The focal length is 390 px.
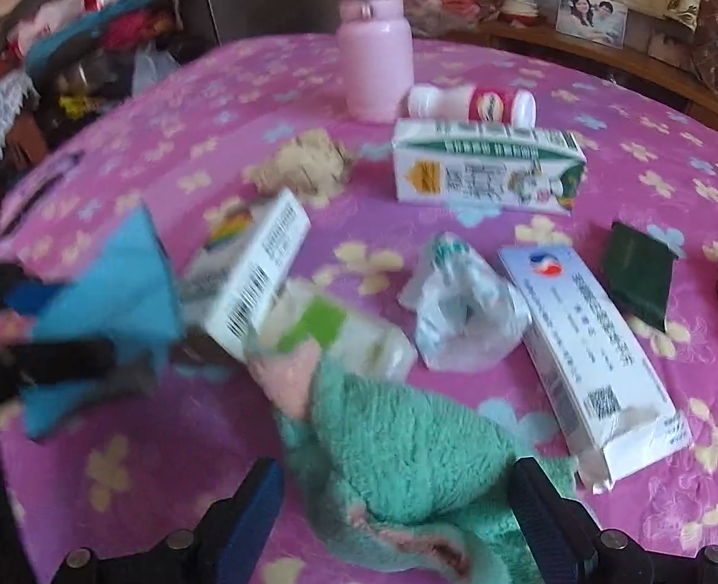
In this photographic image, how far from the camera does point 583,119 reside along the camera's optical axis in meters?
0.342

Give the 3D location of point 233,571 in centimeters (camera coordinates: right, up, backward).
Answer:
(-3.0, -6.1, -6.6)

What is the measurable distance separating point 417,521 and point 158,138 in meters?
0.570

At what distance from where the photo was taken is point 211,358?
17.5 centimetres

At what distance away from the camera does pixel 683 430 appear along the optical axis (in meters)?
0.102

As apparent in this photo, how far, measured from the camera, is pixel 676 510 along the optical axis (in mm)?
98

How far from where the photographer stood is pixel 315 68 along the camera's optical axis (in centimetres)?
56.7

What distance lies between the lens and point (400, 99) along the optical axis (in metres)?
0.330

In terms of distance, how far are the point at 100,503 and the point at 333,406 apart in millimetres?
147

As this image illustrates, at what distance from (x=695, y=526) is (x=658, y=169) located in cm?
31.7

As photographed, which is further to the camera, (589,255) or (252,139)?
(252,139)

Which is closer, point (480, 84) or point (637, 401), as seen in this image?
point (637, 401)

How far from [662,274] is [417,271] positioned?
0.136 m

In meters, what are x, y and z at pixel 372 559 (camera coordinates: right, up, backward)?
(0.003, -0.076, -0.091)

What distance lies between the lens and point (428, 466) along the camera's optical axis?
3.69 inches

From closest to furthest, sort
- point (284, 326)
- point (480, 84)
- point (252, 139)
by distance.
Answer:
point (284, 326) → point (252, 139) → point (480, 84)

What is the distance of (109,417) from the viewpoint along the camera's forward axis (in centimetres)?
17.3

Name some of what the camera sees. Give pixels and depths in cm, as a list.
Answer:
- green fleece cloth (405, 468): 9.3 cm
